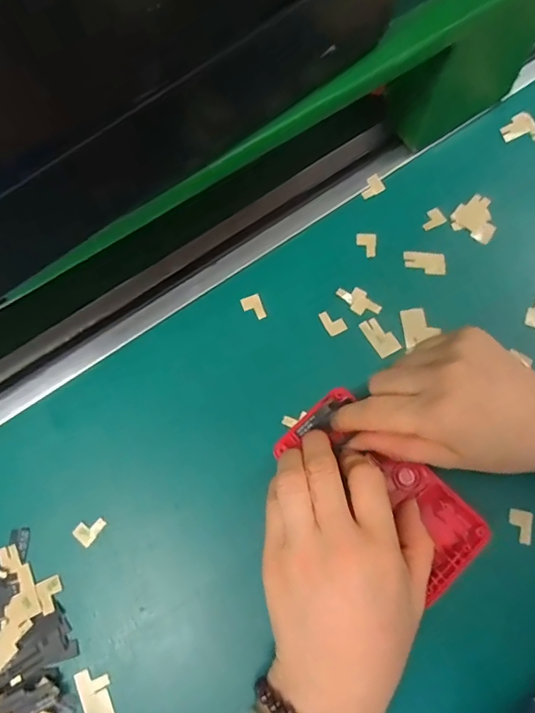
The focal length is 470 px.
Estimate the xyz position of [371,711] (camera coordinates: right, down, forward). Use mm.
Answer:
(47, 161, 214)

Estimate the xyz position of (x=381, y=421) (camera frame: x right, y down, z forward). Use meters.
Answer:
(0.062, 0.035, 0.255)

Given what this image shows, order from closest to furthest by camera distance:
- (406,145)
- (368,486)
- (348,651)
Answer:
(348,651) < (368,486) < (406,145)

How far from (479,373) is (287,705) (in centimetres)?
18.3

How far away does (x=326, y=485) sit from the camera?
24.3 centimetres

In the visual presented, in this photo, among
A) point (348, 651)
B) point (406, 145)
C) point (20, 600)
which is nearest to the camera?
point (348, 651)

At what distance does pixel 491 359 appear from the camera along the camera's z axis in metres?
0.246

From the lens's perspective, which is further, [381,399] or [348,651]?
[381,399]

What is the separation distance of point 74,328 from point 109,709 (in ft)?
0.747

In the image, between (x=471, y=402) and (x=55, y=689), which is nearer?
(x=471, y=402)

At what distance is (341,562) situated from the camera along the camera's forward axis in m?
0.227

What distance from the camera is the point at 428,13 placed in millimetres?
244

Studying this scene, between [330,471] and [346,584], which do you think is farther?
[330,471]

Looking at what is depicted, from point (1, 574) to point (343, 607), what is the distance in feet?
0.659

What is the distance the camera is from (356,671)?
8.43 inches

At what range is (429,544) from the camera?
25.6cm

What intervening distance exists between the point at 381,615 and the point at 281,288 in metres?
0.325

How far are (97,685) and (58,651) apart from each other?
0.029 metres

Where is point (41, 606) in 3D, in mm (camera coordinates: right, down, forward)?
(-130, 144, 272)

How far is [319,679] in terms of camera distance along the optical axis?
21.5 cm

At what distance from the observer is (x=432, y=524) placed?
10.83 inches

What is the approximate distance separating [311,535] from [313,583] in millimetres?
21

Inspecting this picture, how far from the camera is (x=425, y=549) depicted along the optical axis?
0.837ft
